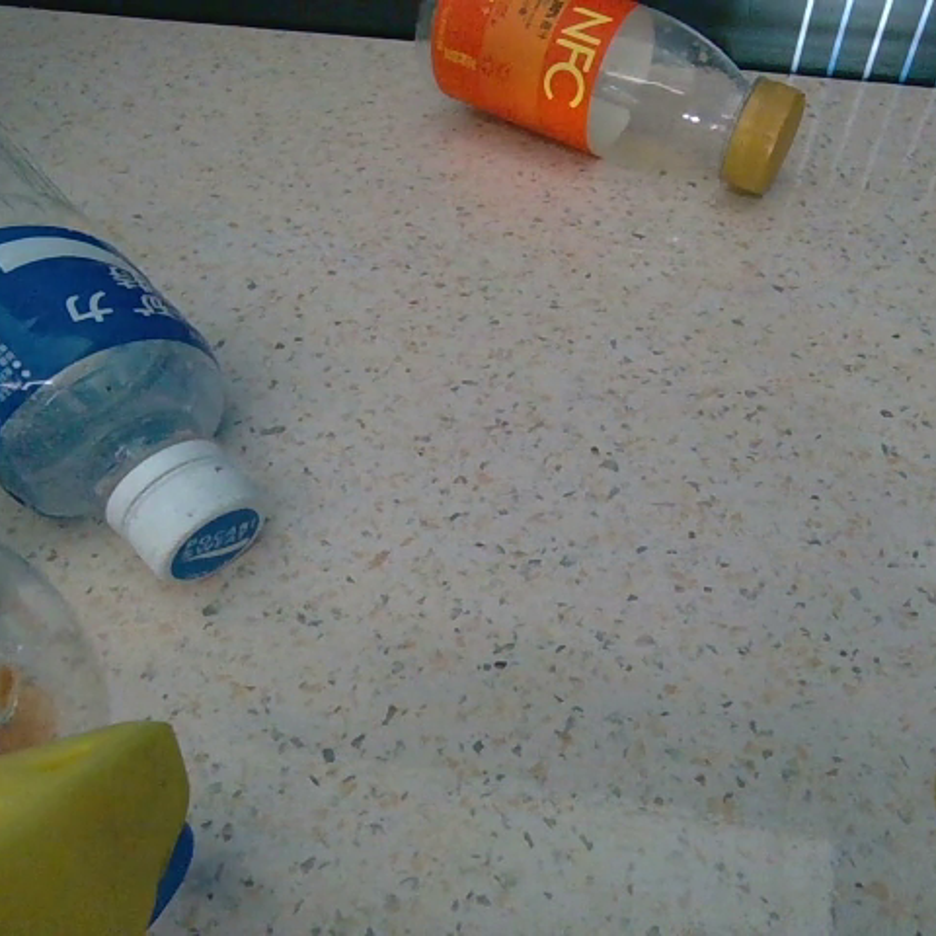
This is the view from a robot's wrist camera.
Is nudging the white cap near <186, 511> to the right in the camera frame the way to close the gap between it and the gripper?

yes

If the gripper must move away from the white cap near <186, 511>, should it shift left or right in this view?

right

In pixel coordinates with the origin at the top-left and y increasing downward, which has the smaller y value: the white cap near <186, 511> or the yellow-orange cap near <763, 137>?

the yellow-orange cap

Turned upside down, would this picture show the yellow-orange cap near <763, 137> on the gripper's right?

no

